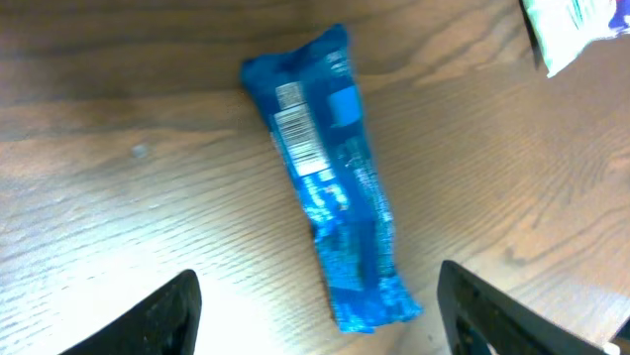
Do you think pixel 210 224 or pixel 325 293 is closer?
pixel 210 224

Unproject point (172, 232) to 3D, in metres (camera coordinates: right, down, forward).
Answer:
(-0.075, 0.029, 0.169)

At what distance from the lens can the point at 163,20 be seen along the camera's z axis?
0.157 metres

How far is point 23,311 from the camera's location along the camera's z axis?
141 mm

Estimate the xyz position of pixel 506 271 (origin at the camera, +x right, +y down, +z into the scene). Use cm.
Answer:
(19.8, 9.7, 33.1)

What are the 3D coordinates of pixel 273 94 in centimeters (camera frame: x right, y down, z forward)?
(-2.2, -4.4, 16.9)

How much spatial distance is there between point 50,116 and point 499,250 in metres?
0.366

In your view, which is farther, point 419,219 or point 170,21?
point 419,219

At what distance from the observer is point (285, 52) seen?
0.190m

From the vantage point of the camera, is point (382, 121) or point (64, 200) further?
point (382, 121)

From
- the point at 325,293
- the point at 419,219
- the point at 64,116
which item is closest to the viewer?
the point at 64,116

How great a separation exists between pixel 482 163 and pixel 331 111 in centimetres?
19.3

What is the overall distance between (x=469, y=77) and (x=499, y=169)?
9.6 centimetres

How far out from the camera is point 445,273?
0.092 meters

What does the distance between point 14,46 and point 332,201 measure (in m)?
0.162

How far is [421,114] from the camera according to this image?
0.820 feet

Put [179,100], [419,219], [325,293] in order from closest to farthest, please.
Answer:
[179,100], [325,293], [419,219]

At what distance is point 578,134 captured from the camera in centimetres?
38.1

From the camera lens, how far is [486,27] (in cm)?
27.9

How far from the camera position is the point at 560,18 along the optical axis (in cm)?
28.7

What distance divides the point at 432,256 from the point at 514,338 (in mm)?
222

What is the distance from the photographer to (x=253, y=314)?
7.71 inches

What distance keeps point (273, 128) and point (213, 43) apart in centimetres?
5.5
